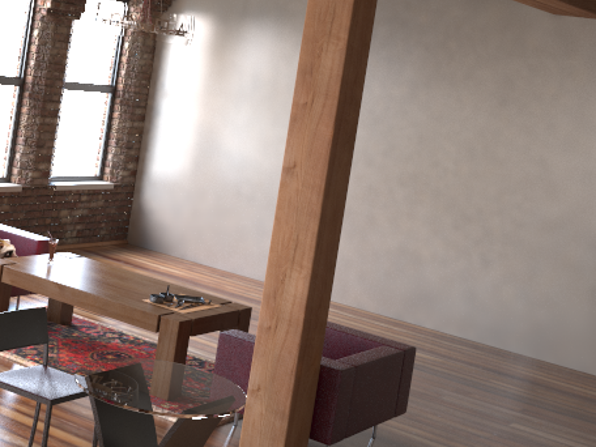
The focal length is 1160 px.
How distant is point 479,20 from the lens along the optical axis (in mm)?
10900

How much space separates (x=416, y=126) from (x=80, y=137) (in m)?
3.59

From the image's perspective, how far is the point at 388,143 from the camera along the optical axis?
11.4 metres

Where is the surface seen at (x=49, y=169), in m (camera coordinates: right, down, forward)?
(-2.53, -0.54, 11.63)

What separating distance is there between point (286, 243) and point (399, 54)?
5117 mm

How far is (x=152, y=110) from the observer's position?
12798mm

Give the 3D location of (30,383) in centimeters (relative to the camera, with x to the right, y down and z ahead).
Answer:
(-121, 72, 527)

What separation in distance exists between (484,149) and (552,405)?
2646 mm

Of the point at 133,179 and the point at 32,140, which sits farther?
the point at 133,179

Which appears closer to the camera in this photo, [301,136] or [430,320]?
[301,136]

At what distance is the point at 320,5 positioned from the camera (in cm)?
645

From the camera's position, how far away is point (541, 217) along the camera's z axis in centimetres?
1072

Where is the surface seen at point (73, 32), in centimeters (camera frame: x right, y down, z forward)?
(-233, -198, 1179)

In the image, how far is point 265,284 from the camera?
6708mm

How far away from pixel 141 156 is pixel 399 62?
3268 millimetres

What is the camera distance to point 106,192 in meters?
12.5

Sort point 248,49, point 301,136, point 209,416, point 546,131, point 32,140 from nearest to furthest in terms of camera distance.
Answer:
1. point 209,416
2. point 301,136
3. point 546,131
4. point 32,140
5. point 248,49

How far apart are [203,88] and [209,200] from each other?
3.99 ft

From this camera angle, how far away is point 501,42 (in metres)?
10.8

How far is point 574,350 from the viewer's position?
10658mm

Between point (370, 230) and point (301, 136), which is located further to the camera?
point (370, 230)

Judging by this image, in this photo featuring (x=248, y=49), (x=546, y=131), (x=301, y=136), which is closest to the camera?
(x=301, y=136)

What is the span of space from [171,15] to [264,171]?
3576 mm
